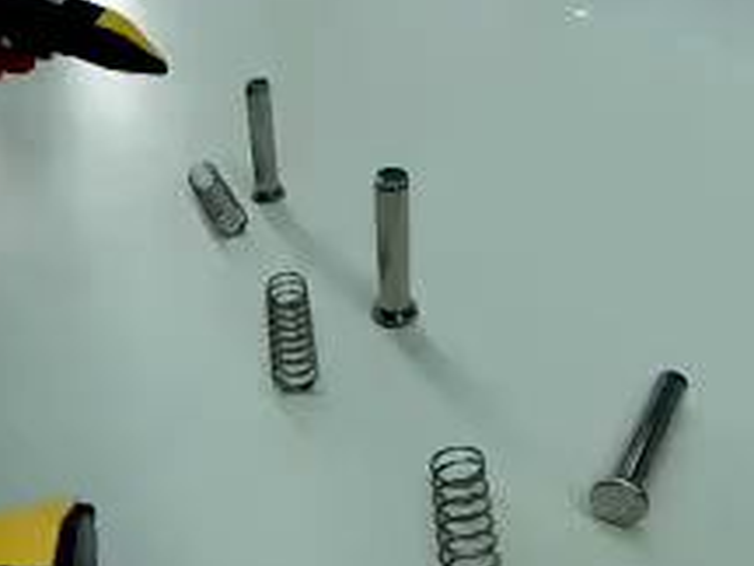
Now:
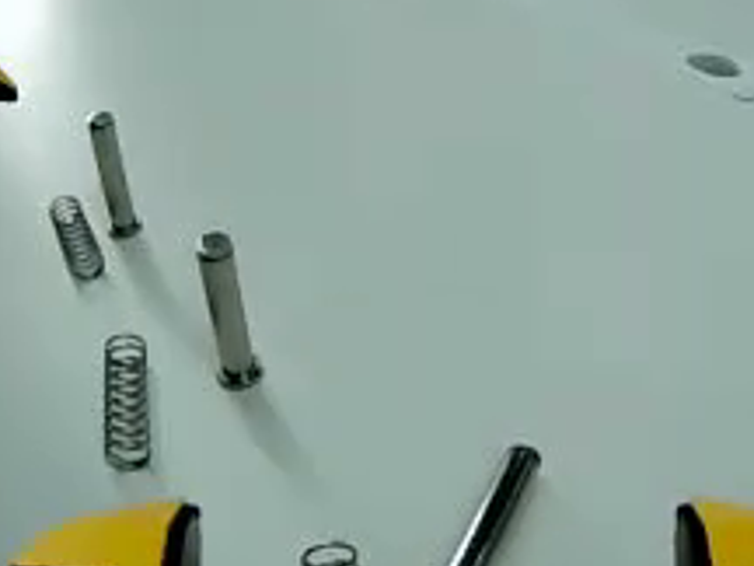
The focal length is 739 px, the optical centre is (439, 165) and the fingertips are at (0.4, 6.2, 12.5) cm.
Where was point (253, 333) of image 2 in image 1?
[404, 282]
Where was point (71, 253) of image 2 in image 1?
[213, 212]
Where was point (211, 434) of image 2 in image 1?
[372, 364]
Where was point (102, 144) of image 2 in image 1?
[256, 110]
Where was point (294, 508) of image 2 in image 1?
[459, 428]
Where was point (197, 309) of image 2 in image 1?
[348, 258]
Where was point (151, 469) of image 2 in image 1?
[316, 393]
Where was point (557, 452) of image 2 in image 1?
[699, 383]
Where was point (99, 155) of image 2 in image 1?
[251, 121]
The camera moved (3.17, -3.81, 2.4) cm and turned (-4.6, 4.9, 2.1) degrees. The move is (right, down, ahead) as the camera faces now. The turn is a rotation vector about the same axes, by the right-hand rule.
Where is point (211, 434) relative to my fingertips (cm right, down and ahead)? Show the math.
In image 1: (372, 364)
Lens distortion: too large to triangulate
Depth ~ 22.0 cm
Right of the camera ~ -7.4 cm
Down from the camera ~ 8.7 cm
From the fingertips = (right, down, depth) - fingertips = (-7.4, 8.7, 22.0) - (0.4, 6.2, 12.5) = (-7.8, 2.5, 9.5) cm
Would closing now pinch that exact spot? no
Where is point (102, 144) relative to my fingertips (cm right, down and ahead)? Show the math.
In image 1: (256, 110)
Lens distortion: large, but it mostly cancels out here
With the camera's turn undone = (256, 110) rotated by (4.6, -4.9, -2.1) degrees = (182, 56)
Shift in y = 56 - 144 = -88 px
Pixels from centre = 56 - 165 = -109 px
Depth = (focal length * move down - pixels from centre * move ahead) / shift = (739 * (-3.81) - (-109) * 2.4) / (-88) = (-2815.59 - (-261.6)) / (-88) = -2553.99 / (-88) = 29.0 cm
Right of the camera ~ -14.3 cm
Down from the camera ~ -0.9 cm
From the fingertips = (right, down, depth) - fingertips = (-14.3, -0.9, 29.0) - (0.4, 6.2, 12.5) = (-14.7, -7.1, 16.5) cm
Would closing now pinch that exact spot? no
